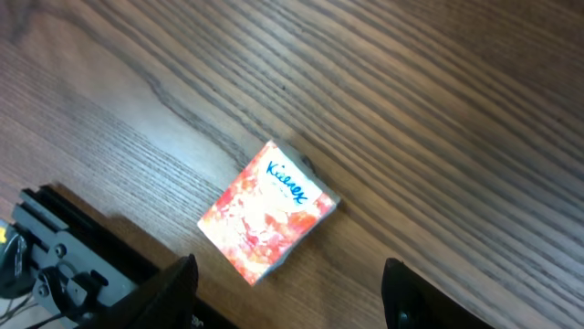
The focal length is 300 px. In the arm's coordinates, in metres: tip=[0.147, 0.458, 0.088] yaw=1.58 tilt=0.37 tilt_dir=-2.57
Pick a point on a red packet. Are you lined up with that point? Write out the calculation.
Red packet: pixel (276, 200)
Where the gripper would land: (316, 211)
Offset right in the picture ≈ -0.022 m
Offset up in the picture ≈ 0.005 m
Picture right, in the arm's axes = (cos(yaw), sin(yaw)) = (cos(1.58), sin(1.58)) = (-0.009, 1.000)
Picture up, in the arm's axes = (-sin(yaw), cos(yaw)) = (-1.000, -0.009)
Move = offset right · picture right + offset up · picture up = -0.022 · (-0.009, 1.000) + 0.005 · (-1.000, -0.009) = (-0.005, -0.022) m
Target = tip + move = (0.147, 0.458) + (-0.005, -0.022) = (0.142, 0.436) m
Distance to move = √((-0.005)² + (-0.022)²) = 0.023 m
Lined up (within 0.02 m)? 0.023 ≥ 0.02, so no
